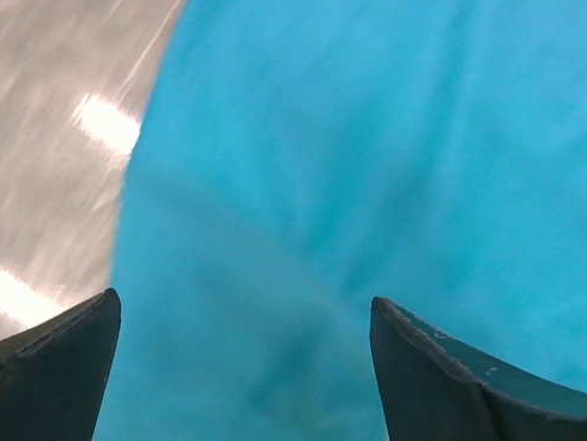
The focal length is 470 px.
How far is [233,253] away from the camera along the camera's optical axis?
23.0 centimetres

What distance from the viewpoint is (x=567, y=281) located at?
28.0cm

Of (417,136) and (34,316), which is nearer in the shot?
(34,316)

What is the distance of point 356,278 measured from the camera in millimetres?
243

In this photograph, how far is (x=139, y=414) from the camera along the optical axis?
0.707 feet

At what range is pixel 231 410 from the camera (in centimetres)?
22.6

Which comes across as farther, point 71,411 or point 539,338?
point 539,338

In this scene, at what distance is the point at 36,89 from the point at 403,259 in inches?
7.84

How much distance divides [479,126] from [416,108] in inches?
1.54

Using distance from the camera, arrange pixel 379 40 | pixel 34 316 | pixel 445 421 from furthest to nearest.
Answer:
pixel 379 40 → pixel 34 316 → pixel 445 421

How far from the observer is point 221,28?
23.6 centimetres

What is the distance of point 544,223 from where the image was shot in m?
0.276

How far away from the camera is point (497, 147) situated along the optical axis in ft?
0.887

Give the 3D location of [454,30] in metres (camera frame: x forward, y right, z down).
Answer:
(0.268, 0.088, -0.103)

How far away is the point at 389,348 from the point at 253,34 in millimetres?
178

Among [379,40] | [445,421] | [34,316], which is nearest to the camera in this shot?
[445,421]

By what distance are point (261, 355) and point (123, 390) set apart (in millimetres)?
68

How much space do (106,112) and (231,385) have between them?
14.6 centimetres

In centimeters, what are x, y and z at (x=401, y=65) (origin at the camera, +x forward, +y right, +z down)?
(25.9, 5.7, -8.2)

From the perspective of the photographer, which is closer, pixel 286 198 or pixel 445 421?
pixel 445 421

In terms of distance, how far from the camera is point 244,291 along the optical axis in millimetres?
229

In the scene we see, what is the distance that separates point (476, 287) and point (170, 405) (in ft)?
0.570

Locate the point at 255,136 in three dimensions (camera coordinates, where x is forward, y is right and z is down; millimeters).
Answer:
(237, -19, -42)
